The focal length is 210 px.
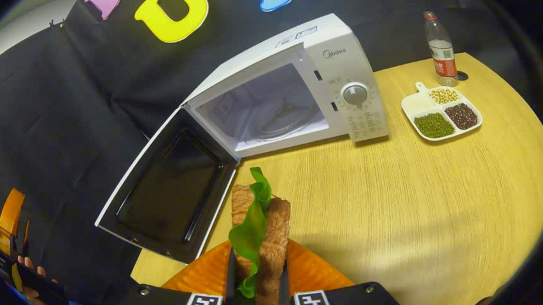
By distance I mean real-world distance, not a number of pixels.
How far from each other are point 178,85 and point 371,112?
747 millimetres

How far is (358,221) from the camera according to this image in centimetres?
28.7

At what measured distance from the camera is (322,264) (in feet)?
0.331

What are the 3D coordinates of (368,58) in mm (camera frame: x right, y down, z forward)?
(308, -332, 525)

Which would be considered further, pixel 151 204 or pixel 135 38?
pixel 135 38

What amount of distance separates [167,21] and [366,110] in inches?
29.22

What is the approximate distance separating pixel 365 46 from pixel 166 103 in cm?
83.4

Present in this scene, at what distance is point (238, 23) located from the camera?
0.534 meters

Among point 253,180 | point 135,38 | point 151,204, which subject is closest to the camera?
point 151,204

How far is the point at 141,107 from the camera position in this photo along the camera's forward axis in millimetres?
815

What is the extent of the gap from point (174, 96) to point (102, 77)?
460mm

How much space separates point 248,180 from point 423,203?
1.261ft

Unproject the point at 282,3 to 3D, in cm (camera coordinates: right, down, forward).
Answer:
(4.6, -51.1, 46.2)

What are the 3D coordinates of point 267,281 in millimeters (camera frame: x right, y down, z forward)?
(-1, 86, 98)

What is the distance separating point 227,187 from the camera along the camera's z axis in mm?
493

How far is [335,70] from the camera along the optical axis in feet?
0.905

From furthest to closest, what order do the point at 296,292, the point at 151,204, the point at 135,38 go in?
1. the point at 135,38
2. the point at 151,204
3. the point at 296,292

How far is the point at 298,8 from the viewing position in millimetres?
467

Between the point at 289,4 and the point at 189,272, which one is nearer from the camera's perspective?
the point at 189,272

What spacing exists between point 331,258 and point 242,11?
75.3cm

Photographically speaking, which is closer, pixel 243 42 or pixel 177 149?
pixel 177 149

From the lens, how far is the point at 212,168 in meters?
0.473

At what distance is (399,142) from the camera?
13.37 inches
